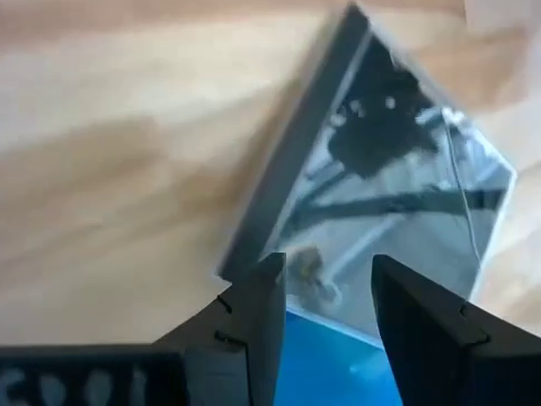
depth order the dark jewel case located at <386, 214> vs the surface at <221, 67> - farther: The dark jewel case located at <386, 214>.
the surface at <161, 142> depth (from camera): 154 millimetres.
the surface at <380, 46> vs the surface at <67, 49> closest: The surface at <67, 49>.
the surface at <131, 86> depth from viewpoint: 143 millimetres.
the surface at <131, 86> ↔ the dark jewel case located at <386, 214> distance: 146 millimetres.
nearer to lens (the surface at <325, 254> / the surface at <523, 64>): The surface at <325, 254>.
